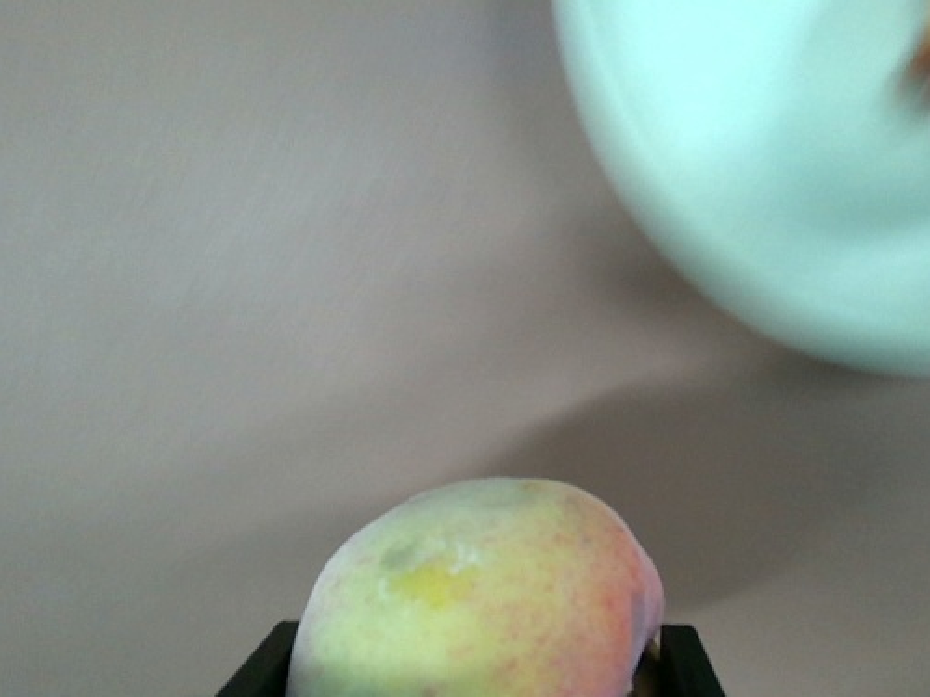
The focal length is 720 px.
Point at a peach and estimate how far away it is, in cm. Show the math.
Pixel: (478, 631)
Opposite edges: (292, 654), (642, 654)
Apparent size = 642 - 292 = 350 px
Actual size ≈ 6.5 cm
Distance from the camera = focal length * actual size / apparent size = 720 * 6.5 / 350 = 13.4 cm
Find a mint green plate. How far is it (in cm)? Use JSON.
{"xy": [837, 212], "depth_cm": 21.6}
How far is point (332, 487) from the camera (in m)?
0.243
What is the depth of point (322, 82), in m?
0.215
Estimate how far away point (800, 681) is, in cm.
25.7
